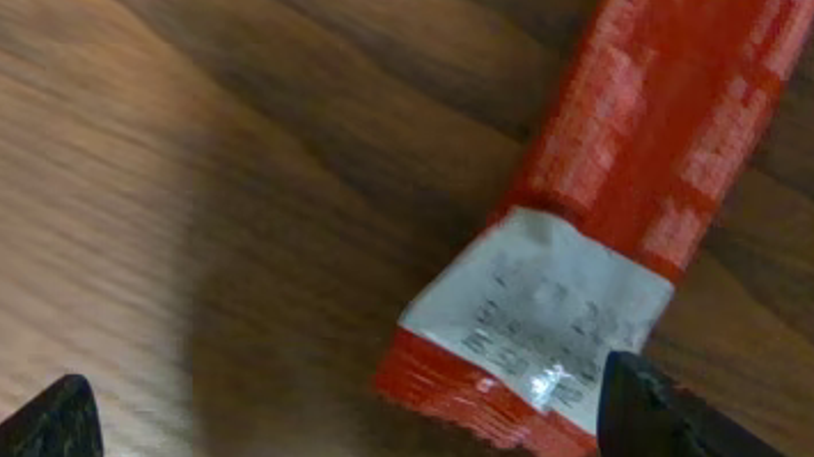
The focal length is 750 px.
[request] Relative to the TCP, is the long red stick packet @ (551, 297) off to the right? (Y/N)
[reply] Y
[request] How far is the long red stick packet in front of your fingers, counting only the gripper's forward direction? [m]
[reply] ~0.013 m
